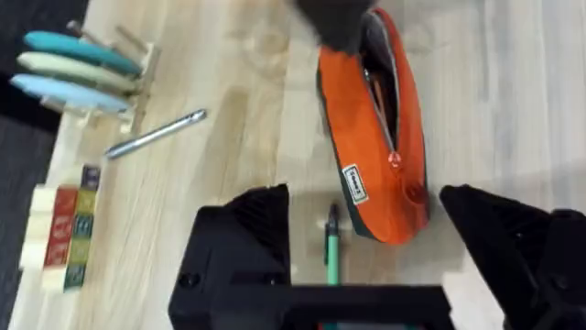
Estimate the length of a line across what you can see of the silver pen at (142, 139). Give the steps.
Physical size ≈ 14.4 cm
Opposite edges: (105, 156), (207, 112)
Size in pixels = √((207 - 105)² + (156 - 112)²) = 111 px
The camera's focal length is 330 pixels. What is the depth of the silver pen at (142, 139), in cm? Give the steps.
Depth = focal length · physical size / size in pixels = 330 · 14.4 / 111 = 42.8 cm
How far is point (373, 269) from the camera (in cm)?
34.5
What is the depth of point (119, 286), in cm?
39.5
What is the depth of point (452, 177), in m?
0.349
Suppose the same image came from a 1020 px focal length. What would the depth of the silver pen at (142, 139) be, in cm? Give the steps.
Depth = focal length · physical size / size in pixels = 1020 · 14.4 / 111 = 132.3 cm
